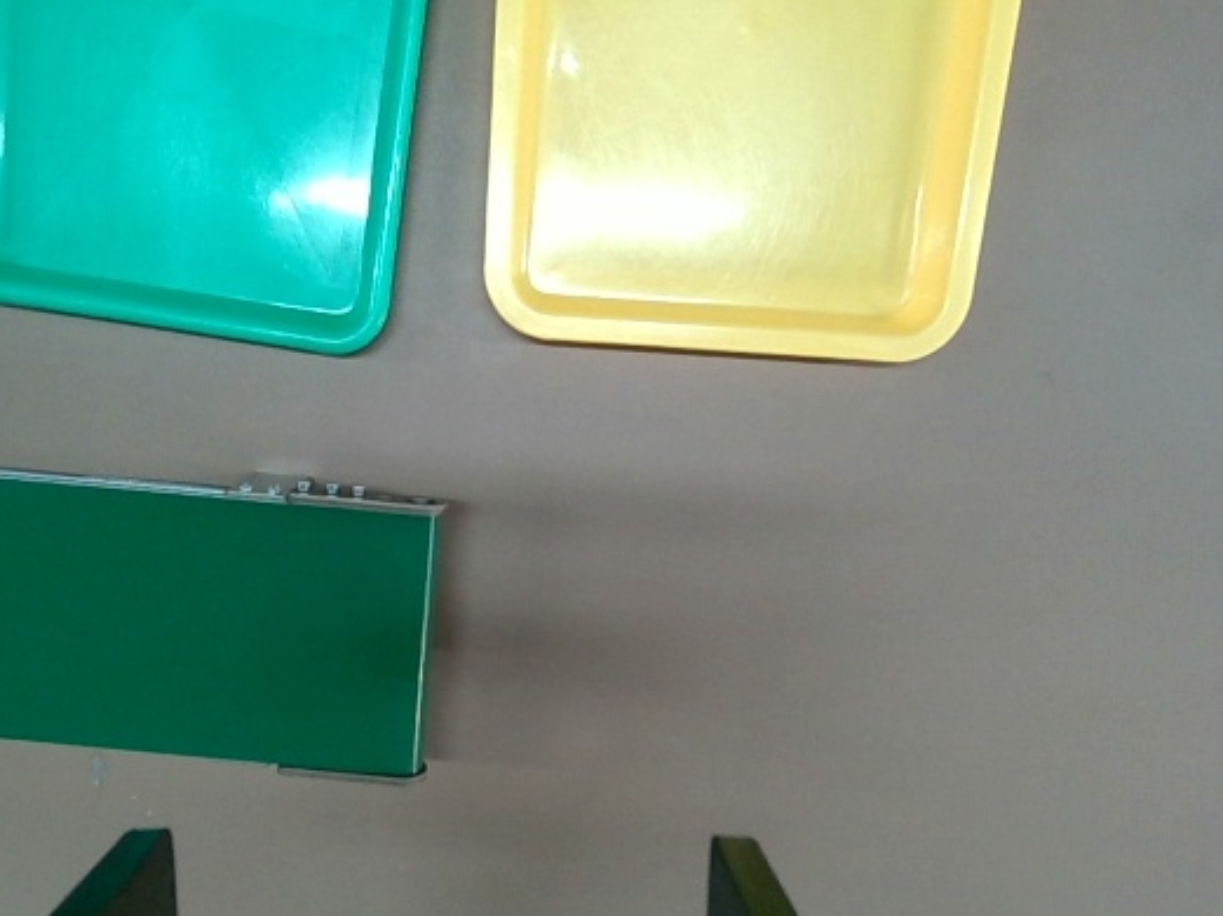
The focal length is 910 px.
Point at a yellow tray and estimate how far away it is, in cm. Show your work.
Location: (752, 151)
Edge pixels: (492, 140), (993, 164)
Size in pixels = √((993 − 492)² + (164 − 140)²) = 502 px
Physical size ≈ 26.6 cm
Distance = focal length × physical size / size in pixels = 910 × 26.6 / 502 = 48.2 cm
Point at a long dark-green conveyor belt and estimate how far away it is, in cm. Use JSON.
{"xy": [83, 630], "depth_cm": 49.0}
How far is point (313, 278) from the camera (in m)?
0.515
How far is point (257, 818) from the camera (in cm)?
59.0
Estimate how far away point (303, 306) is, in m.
0.518
